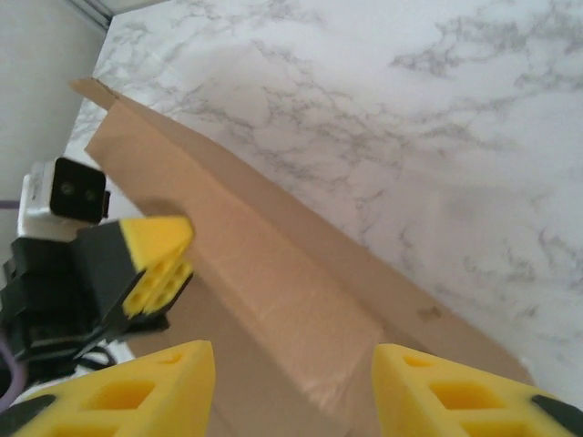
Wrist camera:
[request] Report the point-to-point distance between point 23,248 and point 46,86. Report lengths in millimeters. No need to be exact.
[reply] As the crow flies, point 23,248 to point 46,86 is 584 mm.
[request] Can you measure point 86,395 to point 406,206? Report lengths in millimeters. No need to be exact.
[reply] Point 406,206 lies at a distance from point 86,395 of about 294 mm.
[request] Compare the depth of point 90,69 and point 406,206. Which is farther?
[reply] When point 90,69 and point 406,206 are compared by camera distance, the farther is point 90,69.
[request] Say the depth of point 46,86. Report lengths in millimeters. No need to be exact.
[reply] The camera is separated from point 46,86 by 639 mm.
